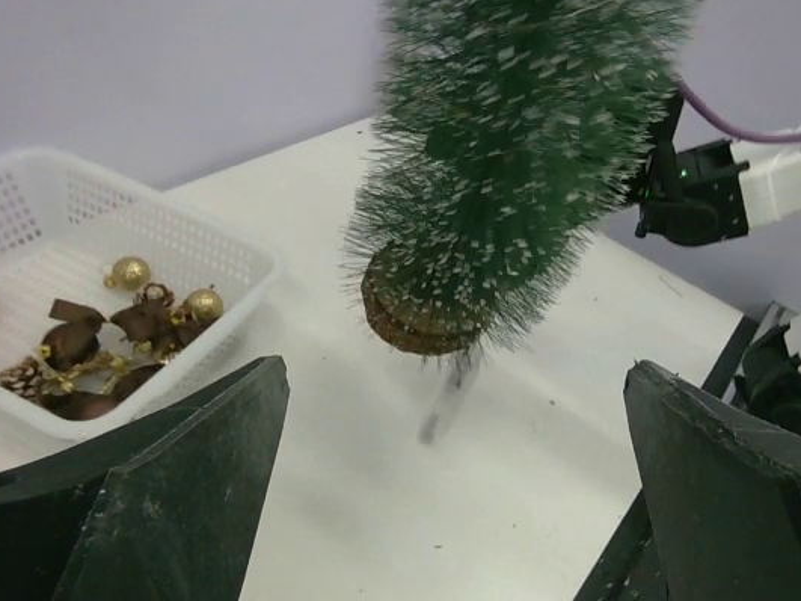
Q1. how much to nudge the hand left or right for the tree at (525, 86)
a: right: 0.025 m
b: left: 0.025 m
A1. a

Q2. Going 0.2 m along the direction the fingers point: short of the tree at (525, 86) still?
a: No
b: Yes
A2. a

